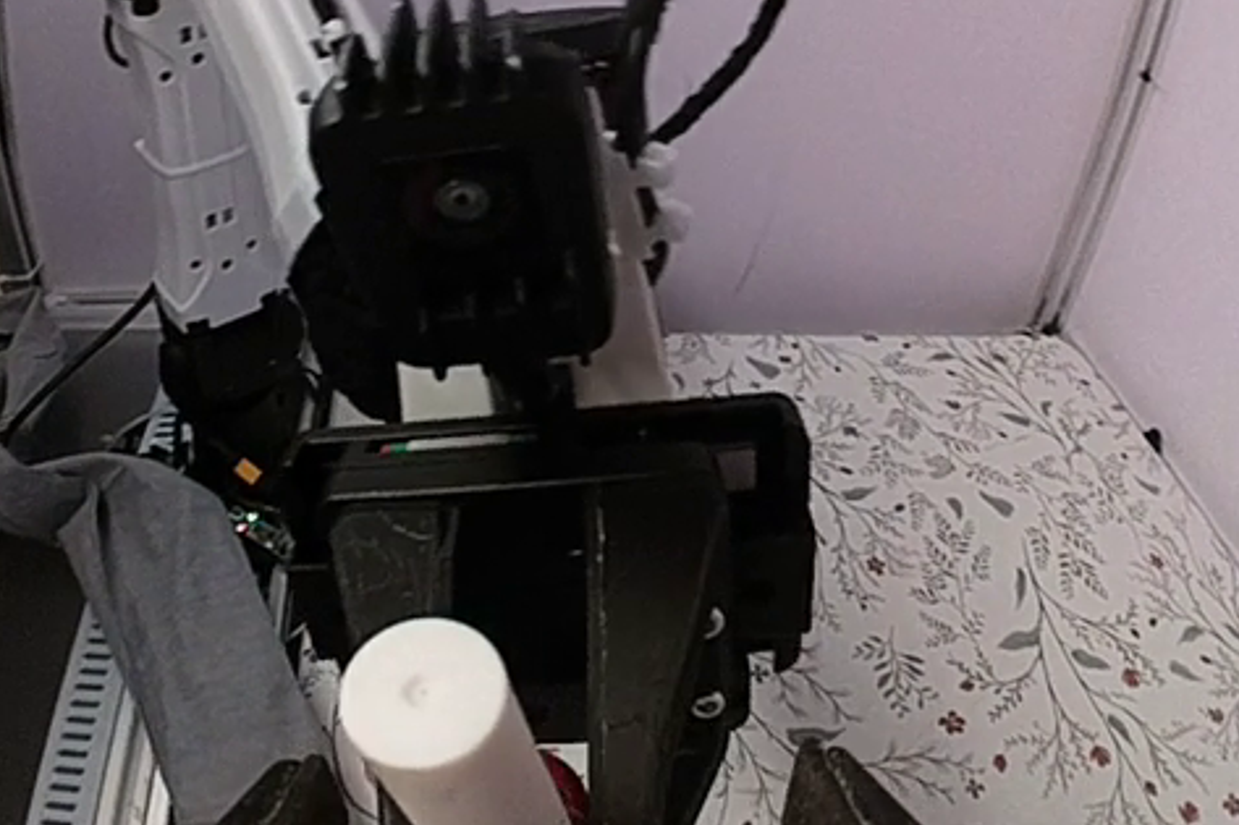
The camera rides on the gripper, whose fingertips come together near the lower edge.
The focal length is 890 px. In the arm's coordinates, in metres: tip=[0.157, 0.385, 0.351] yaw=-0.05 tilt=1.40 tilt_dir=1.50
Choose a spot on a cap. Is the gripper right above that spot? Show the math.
Cap: at (459, 755)
Where the gripper would land: (557, 799)
Gap right in the picture ≈ -0.009 m
Gap up in the picture ≈ -0.010 m, after correcting for the viewing angle (in raw pixels, the point is above the landing spot)
Picture right, in the arm's axes = (cos(yaw), sin(yaw)) = (cos(-0.05), sin(-0.05)) = (0.999, -0.050)
Picture up, in the arm's axes = (-sin(yaw), cos(yaw)) = (0.050, 0.999)
Move = gap right * picture right + gap up * picture up = -0.009 * (0.999, -0.050) + (-0.010) * (0.050, 0.999) = (-0.009, -0.010) m
Target = tip + move = (0.157, 0.385) + (-0.009, -0.010) = (0.148, 0.375) m
Distance to move = sqrt((-0.009)^2 + (-0.010)^2) = 0.013 m
Lined up (within 0.02 m)? 0.013 < 0.02, so yes
